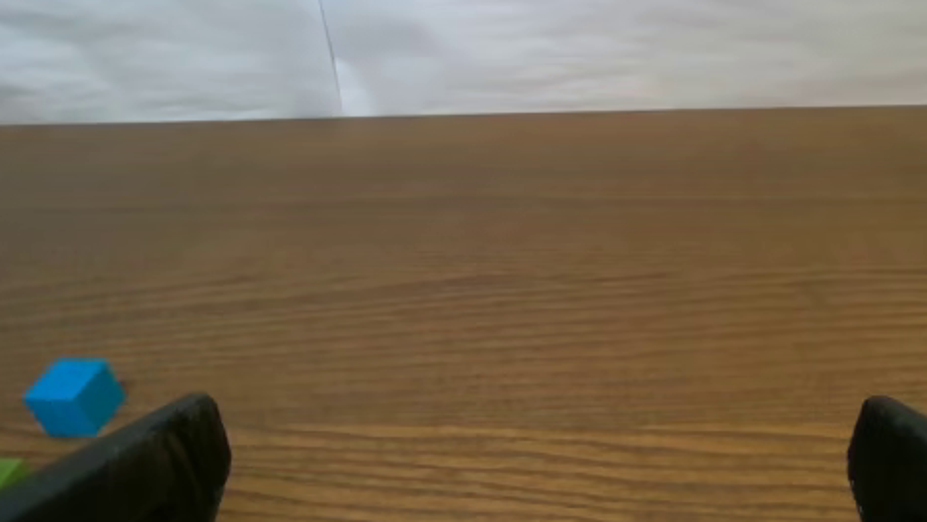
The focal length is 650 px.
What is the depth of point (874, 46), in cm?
58.5
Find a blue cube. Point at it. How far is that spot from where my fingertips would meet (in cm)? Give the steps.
Where the fingertips would meet: at (538, 429), depth ≈ 9.9 cm
Blue cube: at (76, 392), depth ≈ 30.9 cm
Forward = object depth − fingertip depth = 30.9 − 9.9 = 21.0 cm
Right of the fingertips ≈ -22.2 cm
Down from the fingertips ≈ 4.8 cm
Distance = √(forward² + right² + down²) = √(21.0² + (-22.2)² + 4.8²) = 30.9 cm
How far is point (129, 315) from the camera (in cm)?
39.8
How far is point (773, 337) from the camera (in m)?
0.360
